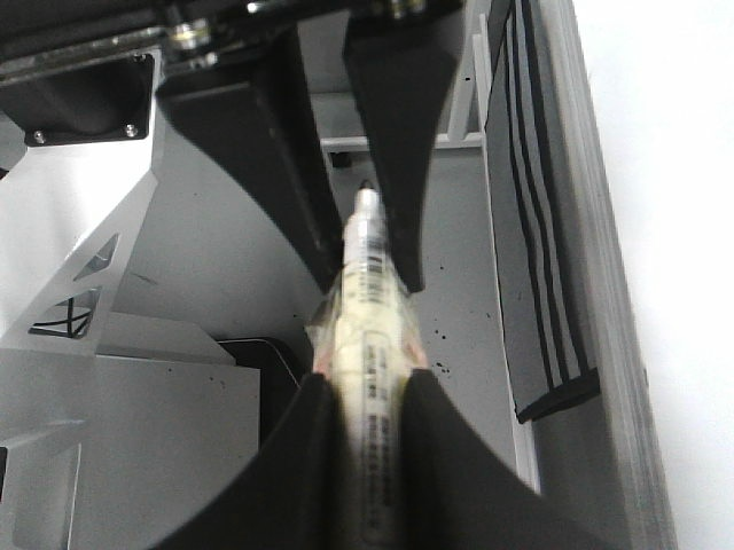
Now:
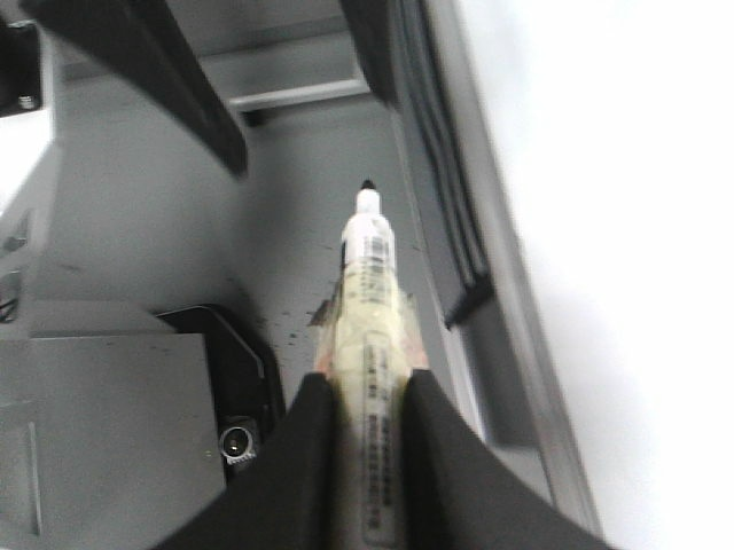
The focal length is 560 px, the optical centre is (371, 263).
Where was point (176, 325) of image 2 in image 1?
[235, 356]
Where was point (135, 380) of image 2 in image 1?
[188, 411]
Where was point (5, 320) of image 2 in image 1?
[75, 335]
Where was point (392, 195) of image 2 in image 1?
[470, 254]
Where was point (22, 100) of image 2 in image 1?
[126, 128]
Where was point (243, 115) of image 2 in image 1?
[332, 155]
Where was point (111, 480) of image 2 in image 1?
[147, 514]
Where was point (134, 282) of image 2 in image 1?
[204, 305]
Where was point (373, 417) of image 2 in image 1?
moved
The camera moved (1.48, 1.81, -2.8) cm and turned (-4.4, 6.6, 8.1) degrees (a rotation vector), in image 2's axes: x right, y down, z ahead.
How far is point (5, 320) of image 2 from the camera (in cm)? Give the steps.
Match in image 1: (75, 335)
Lens distortion: small
Without the rotation = (75, 335) rotated by (4.4, -6.6, -8.1) degrees = (2, 343)
Shift in y = 343 - 320 = 23 px
Pixels from centre = 343 - 263 = 80 px
Depth = (focal length * move down - pixels from centre * move ahead) / shift = (560 * 1.81 - 80 * (-2.8)) / 23 = (1013.6 - (-224)) / 23 = 1237.6 / 23 = 53.8 cm
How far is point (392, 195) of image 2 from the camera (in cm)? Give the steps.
Match in image 1: (470, 254)
Lens distortion: small
Without the rotation = (470, 254) rotated by (4.4, -6.6, -8.1) degrees = (400, 202)
Shift in x = 400 - 392 = 8 px, too small to triangulate
Estimated depth ~ 120.8 cm
